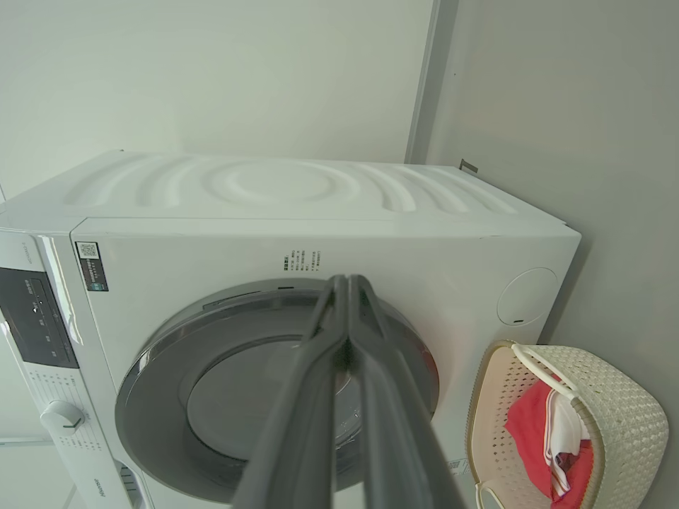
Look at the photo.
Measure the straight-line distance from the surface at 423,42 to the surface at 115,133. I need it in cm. around 76.4 cm
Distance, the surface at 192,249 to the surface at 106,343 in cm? around 15.6 cm
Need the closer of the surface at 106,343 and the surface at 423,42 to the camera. the surface at 106,343
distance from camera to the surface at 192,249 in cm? around 34.9 cm
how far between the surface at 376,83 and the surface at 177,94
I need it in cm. around 47.1 cm
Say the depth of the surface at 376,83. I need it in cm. around 85.1 cm
